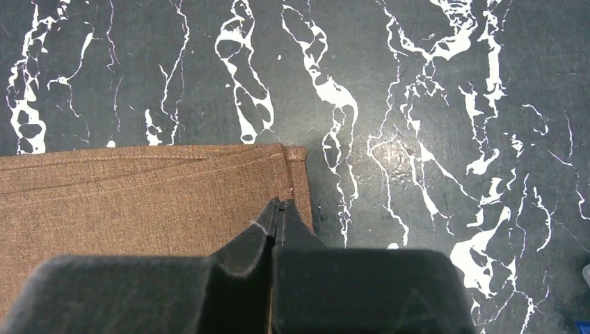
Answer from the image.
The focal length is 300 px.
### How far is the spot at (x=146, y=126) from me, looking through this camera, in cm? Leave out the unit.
20.6

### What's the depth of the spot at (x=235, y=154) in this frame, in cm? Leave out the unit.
20.0

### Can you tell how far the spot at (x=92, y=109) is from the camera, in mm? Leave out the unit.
209

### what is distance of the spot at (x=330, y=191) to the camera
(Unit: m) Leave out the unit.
0.198

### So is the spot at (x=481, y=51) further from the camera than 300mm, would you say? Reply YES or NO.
NO

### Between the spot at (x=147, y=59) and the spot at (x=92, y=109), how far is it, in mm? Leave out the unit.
53

